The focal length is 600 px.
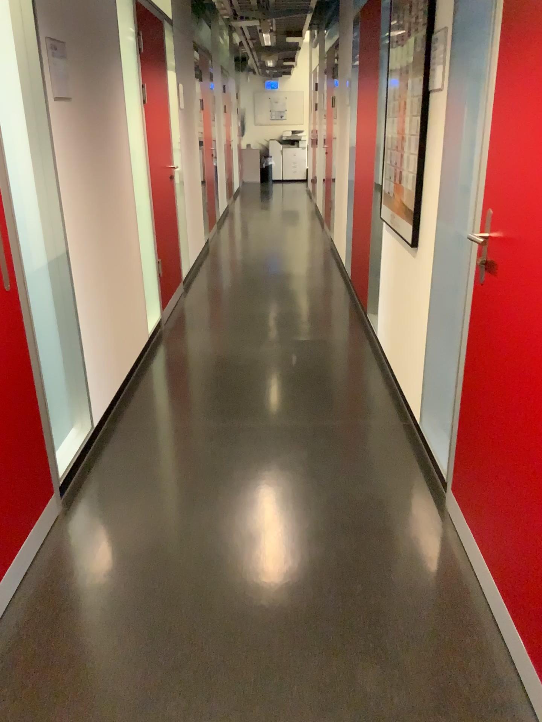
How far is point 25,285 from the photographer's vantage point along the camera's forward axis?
2047mm

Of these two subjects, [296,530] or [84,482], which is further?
[84,482]

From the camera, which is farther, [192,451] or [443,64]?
[192,451]

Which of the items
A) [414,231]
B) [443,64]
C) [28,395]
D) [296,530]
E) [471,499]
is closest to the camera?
[471,499]

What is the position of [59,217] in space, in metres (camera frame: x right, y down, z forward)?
(-0.84, -0.54, 2.41)

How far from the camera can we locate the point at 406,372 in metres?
3.00

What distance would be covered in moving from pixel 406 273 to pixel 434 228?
1.72 ft

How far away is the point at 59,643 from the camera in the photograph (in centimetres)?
175

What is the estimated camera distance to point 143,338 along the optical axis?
3.87m

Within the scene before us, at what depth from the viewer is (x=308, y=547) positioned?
2125 millimetres

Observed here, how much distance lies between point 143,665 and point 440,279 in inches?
65.9

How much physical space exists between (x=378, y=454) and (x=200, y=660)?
130 centimetres

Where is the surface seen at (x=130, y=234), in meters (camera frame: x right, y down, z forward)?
(-0.80, -0.68, 3.45)

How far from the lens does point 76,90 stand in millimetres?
2594

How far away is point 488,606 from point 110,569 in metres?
1.20

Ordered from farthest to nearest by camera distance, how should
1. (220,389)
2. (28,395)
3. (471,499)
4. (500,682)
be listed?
(220,389) → (28,395) → (471,499) → (500,682)

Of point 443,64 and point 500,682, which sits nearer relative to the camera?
point 500,682

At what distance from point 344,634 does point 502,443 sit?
0.72m

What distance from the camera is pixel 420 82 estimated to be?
8.23 feet

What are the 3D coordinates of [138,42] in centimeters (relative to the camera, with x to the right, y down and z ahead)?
(-82, -195, 377)

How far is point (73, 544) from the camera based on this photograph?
215 centimetres

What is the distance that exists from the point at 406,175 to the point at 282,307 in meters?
2.24

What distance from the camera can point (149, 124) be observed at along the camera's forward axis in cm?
400
